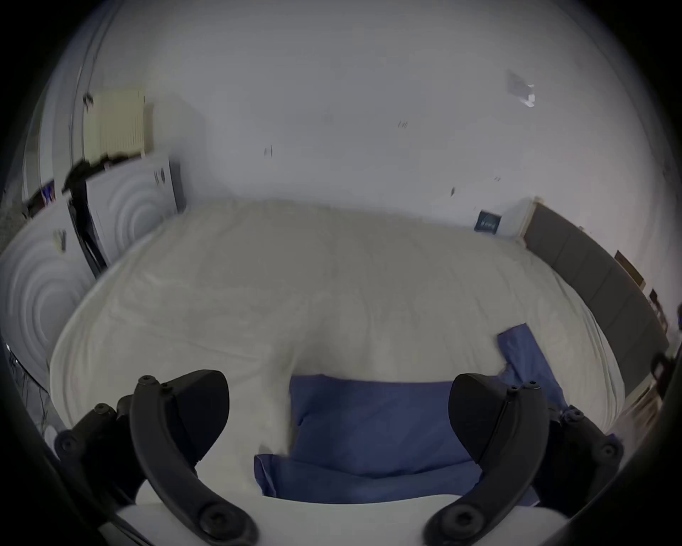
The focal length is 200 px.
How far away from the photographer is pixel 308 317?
14.95 inches

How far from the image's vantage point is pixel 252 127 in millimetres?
777

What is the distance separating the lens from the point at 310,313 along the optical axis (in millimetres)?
390

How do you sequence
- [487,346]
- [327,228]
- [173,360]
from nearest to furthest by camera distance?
[173,360] < [487,346] < [327,228]

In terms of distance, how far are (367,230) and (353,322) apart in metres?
0.440

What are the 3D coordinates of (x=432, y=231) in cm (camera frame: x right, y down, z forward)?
(40.7, -18.8, 83.5)

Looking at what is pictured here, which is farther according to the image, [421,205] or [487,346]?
[421,205]

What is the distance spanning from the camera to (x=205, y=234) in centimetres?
58.4

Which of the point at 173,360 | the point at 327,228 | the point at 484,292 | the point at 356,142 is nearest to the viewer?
the point at 173,360

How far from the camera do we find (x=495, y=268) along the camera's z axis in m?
0.634

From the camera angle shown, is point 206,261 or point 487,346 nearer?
point 487,346

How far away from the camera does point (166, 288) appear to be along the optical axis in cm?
37.3

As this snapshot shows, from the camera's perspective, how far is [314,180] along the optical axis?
3.099 ft

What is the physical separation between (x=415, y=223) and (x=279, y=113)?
844 millimetres

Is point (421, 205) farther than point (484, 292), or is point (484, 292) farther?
point (421, 205)

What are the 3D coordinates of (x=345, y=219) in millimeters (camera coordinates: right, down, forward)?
(18, -223, 803)

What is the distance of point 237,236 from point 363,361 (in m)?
0.537

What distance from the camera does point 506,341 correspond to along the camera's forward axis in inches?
14.26

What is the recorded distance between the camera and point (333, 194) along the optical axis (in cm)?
98.6

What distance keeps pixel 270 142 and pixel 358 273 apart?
825 millimetres

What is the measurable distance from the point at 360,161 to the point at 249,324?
872mm

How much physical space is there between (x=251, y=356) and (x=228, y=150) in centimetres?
106.4

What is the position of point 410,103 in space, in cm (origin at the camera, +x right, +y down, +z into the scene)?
(32.2, -79.1, 68.3)
